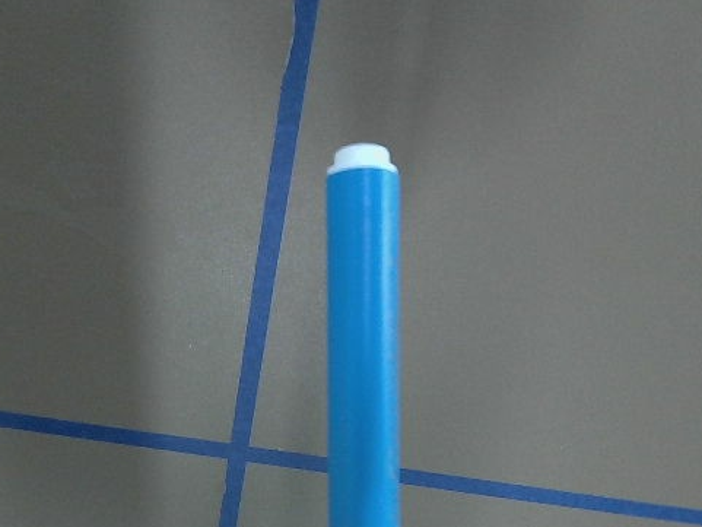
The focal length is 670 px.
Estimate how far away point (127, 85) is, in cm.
28.7
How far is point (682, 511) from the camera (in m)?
0.373
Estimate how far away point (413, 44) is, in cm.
27.9
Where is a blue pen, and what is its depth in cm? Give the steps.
Location: (364, 187)
Edges: (330, 410), (397, 410)
Span in the image = 397 - 330 = 67 px
Physical span: about 1.2 cm
Distance from the camera = focal length * physical span / span in the image = 670 * 1.2 / 67 = 12.0 cm
